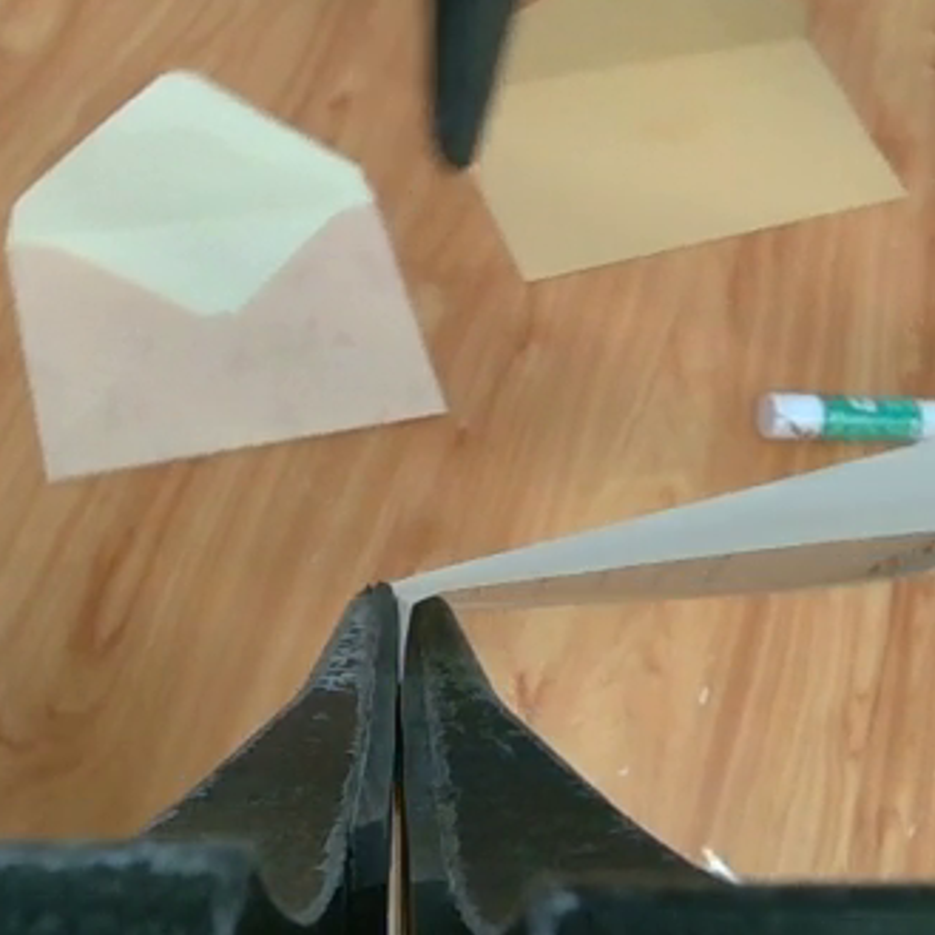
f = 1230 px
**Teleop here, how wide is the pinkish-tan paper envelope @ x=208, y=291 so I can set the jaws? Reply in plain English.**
Close to 16.0 cm.

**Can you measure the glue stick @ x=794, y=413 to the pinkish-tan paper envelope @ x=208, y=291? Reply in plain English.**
Around 25.3 cm.

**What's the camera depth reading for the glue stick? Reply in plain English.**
Estimated at 52.3 cm.

